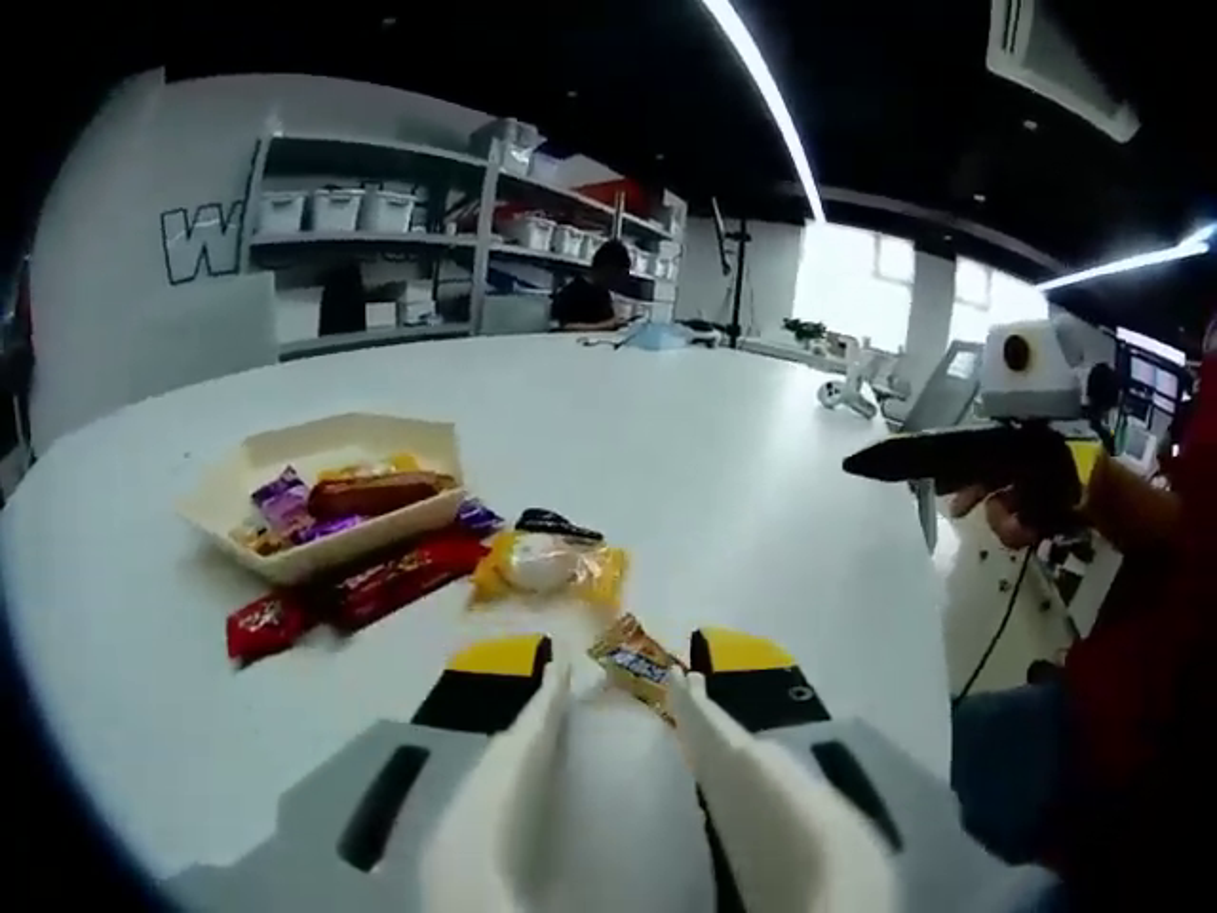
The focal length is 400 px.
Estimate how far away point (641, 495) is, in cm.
29.0
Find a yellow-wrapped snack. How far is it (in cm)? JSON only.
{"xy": [542, 560], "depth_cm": 17.7}
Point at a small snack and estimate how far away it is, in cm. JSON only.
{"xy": [636, 664], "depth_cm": 13.2}
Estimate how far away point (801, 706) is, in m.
0.061
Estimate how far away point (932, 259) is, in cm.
349.5
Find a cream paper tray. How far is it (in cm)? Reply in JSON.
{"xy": [331, 442], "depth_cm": 27.7}
